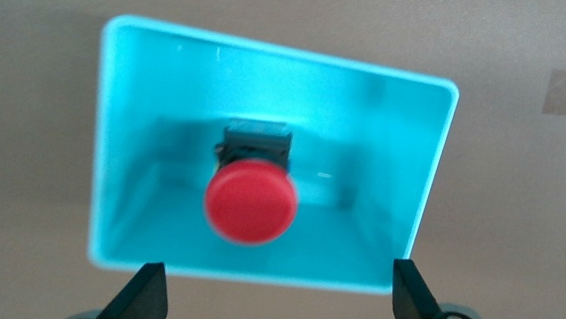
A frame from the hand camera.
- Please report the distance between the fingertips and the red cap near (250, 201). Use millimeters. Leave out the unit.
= 33
